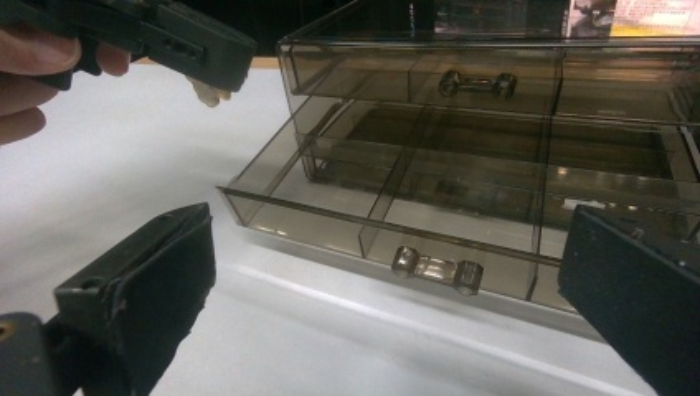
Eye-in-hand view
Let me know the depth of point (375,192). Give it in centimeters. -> 25.1
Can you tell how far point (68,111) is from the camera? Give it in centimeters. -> 46.0
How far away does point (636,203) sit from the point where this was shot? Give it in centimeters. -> 17.8
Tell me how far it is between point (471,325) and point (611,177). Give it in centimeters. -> 10.2
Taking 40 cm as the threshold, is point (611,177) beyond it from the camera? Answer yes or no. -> no
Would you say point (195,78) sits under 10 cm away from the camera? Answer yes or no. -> no
